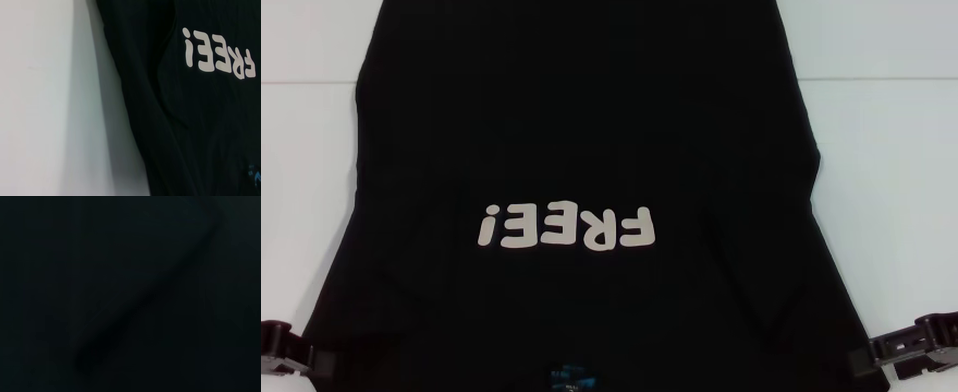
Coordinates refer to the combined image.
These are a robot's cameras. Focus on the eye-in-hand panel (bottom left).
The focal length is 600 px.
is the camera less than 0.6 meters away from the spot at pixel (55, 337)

Yes

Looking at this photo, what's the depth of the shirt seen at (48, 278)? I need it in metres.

Roughly 0.266 meters

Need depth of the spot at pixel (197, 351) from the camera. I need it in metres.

Roughly 0.228 meters

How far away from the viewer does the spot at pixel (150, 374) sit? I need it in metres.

Roughly 0.236 meters

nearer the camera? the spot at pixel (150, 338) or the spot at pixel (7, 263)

The spot at pixel (150, 338)

